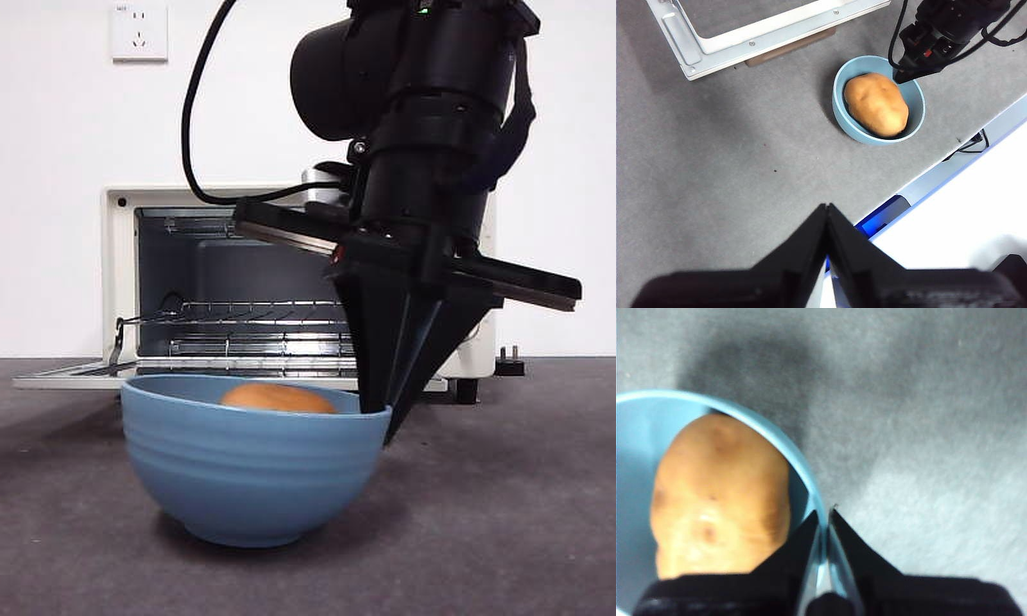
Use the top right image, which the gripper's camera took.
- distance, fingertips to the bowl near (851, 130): 25.5 cm.
